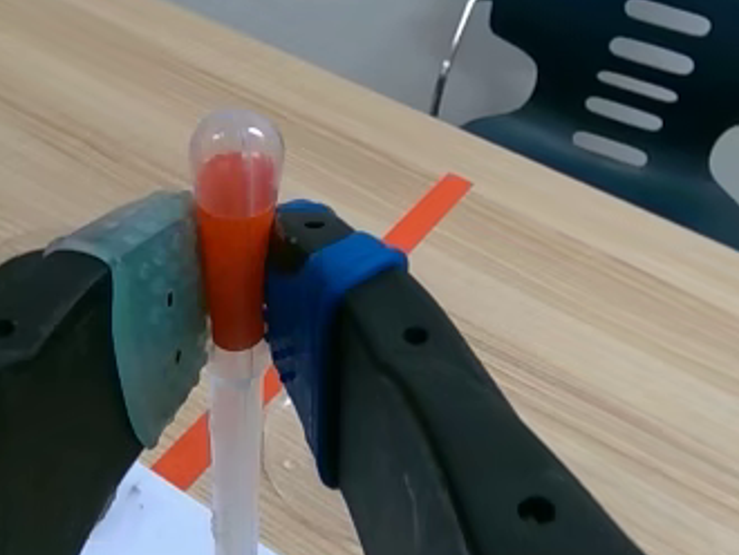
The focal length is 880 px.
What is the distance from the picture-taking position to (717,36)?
3.733 ft

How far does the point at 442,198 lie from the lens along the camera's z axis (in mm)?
600

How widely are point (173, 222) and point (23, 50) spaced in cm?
60.5

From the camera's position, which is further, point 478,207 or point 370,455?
point 478,207

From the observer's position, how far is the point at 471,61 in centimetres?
134.2

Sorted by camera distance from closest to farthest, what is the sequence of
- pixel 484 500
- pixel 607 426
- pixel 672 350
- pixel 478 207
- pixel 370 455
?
pixel 484 500
pixel 370 455
pixel 607 426
pixel 672 350
pixel 478 207

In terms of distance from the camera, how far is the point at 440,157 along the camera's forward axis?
0.638 m

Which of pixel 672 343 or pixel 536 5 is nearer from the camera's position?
pixel 672 343

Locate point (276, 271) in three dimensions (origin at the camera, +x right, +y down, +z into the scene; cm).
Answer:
(-1.2, -0.1, 10.9)

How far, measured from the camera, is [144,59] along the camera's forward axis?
66.0 centimetres

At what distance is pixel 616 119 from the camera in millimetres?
1274

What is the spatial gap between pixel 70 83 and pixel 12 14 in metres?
0.118

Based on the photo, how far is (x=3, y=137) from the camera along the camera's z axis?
1.802 feet

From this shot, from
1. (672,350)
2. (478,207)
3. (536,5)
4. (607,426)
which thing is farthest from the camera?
(536,5)

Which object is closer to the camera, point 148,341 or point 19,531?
point 19,531

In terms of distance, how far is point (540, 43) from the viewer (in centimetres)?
120.9

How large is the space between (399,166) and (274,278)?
51.7 centimetres

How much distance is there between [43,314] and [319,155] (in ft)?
1.744

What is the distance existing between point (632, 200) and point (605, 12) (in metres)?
0.257

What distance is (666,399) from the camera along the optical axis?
495 mm

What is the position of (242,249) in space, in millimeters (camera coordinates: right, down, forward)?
(-16, -4, 109)

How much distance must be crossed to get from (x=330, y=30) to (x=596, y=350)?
89.4cm

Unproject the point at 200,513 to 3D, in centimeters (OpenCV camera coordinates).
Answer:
(-7.3, 10.1, 38.0)
